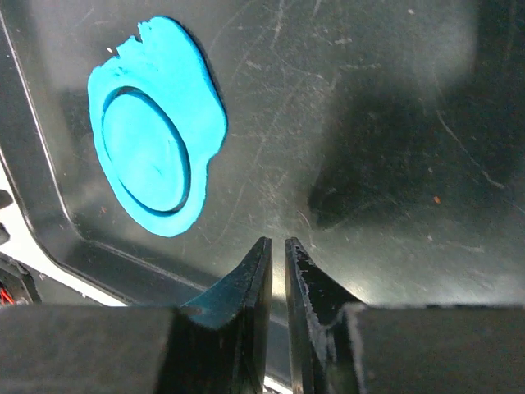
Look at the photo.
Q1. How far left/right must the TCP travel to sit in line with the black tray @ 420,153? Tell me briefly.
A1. From here, 4.8 cm right.

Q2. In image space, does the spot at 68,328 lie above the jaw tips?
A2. No.

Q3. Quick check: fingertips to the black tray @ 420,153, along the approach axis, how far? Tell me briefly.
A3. Estimated 0.7 cm.

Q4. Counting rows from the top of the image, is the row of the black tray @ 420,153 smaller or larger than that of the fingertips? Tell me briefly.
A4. The row number is smaller for the black tray @ 420,153.

